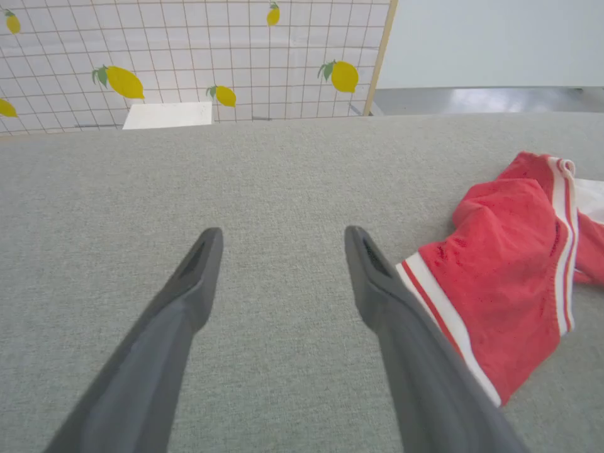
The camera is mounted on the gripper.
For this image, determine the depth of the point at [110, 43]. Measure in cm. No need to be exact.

It's roughly 66 centimeters from the lens.

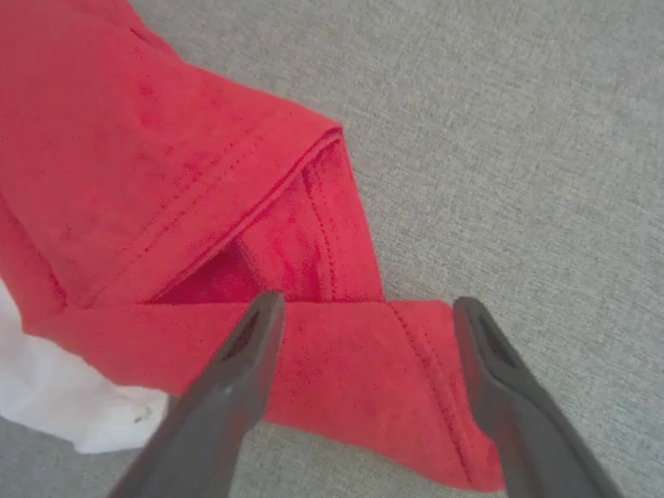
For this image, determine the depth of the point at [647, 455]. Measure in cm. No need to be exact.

It's roughly 13 centimeters from the lens.

